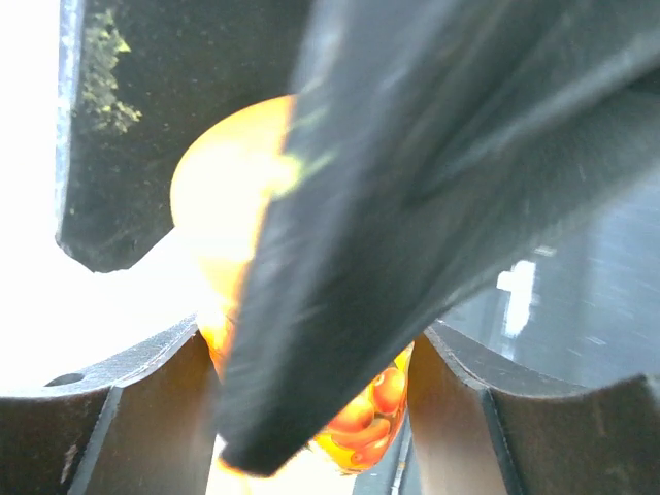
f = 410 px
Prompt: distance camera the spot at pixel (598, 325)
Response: 34.8 centimeters.

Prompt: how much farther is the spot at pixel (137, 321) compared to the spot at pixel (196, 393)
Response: 20.8 centimeters.

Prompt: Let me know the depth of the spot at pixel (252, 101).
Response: 7.4 centimeters.

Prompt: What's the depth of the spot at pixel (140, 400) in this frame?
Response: 7.6 centimeters.

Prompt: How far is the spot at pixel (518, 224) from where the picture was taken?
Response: 5.0 centimeters.

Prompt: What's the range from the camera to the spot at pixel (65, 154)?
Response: 5.7 centimeters.

